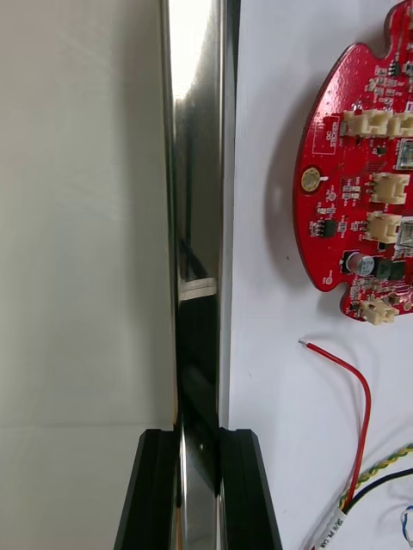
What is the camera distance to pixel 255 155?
11.6cm

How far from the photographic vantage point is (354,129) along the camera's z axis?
0.113m

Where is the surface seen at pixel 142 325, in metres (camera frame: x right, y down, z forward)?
(-0.022, 0.019, 0.129)

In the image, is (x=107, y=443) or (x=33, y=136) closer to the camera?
(x=33, y=136)

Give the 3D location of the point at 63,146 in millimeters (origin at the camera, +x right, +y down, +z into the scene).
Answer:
(-43, -40, 106)

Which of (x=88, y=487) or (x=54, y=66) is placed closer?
(x=54, y=66)

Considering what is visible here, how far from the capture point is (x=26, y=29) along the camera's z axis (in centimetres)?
9.5

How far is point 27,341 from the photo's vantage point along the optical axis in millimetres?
124

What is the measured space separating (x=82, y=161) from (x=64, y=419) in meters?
0.101

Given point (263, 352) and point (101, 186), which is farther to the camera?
point (263, 352)

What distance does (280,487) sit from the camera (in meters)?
0.171

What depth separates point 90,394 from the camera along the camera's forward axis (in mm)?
135

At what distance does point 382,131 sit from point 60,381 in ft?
0.485

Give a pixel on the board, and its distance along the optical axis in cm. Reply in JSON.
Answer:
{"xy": [361, 180], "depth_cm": 12.0}

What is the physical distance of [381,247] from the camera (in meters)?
0.129

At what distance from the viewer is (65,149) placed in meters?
0.106

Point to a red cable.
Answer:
(367,401)

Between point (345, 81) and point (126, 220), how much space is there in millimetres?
85

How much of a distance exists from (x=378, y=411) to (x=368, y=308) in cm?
6.4
